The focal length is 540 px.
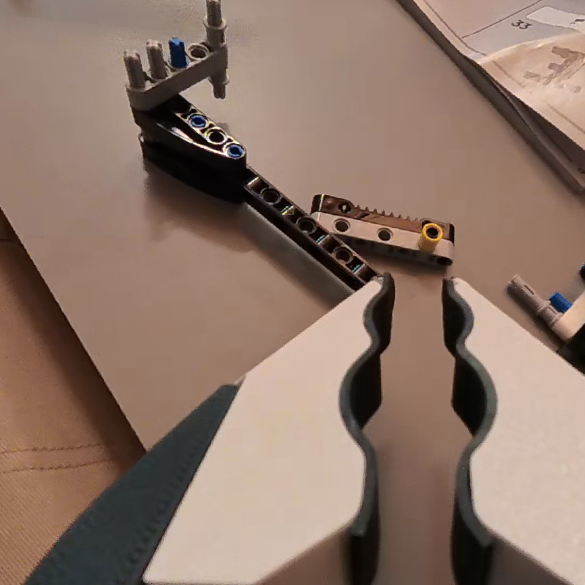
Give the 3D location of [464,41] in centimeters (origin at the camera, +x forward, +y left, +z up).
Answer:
(26.1, -8.5, 12.1)

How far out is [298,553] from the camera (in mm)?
67

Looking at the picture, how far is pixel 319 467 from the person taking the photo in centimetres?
7.8

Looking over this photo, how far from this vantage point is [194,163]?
0.205m

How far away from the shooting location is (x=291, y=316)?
0.630 feet

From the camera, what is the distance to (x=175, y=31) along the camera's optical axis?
0.818 ft

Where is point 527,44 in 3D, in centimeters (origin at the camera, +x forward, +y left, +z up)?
(25.0, -11.4, 11.9)

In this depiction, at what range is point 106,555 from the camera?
0.072 m

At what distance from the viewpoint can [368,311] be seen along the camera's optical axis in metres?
0.116

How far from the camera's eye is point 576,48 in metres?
0.240

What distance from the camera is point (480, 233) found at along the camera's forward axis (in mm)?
214
